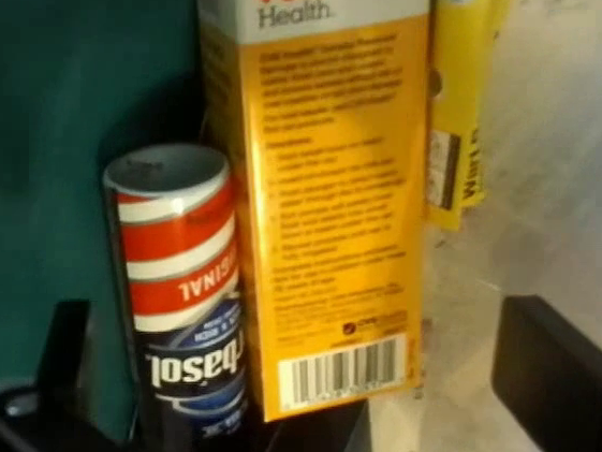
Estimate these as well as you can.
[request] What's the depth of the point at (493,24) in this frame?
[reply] 0.208 m
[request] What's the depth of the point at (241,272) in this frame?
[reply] 0.221 m
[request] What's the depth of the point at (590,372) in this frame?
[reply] 0.141 m
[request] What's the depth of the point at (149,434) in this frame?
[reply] 0.243 m
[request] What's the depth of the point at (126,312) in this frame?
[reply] 0.222 m
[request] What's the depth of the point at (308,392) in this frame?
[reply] 0.237 m
